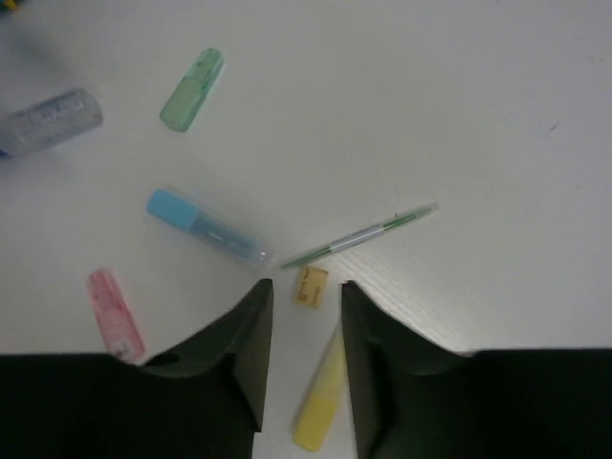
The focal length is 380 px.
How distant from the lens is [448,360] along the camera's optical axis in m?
0.076

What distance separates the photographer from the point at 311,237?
32.9 cm

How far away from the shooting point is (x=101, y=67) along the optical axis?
0.364 meters

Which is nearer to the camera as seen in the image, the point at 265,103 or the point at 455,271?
the point at 455,271

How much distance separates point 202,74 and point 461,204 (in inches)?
10.41

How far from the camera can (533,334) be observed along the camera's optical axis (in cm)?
30.8

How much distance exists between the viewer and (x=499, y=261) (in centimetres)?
31.8

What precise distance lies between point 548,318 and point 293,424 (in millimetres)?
228

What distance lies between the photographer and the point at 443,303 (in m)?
0.315

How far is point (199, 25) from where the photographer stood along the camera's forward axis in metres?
0.365

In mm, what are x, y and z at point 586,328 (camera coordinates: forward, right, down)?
(306, 226, 78)

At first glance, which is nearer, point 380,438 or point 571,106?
point 380,438

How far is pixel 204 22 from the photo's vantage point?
36.6 centimetres

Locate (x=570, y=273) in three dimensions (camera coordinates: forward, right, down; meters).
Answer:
(0.313, 0.217, 0.034)

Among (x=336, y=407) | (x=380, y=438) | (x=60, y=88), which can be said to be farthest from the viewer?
(x=60, y=88)

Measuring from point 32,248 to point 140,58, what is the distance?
0.205m

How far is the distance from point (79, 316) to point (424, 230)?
31.2cm
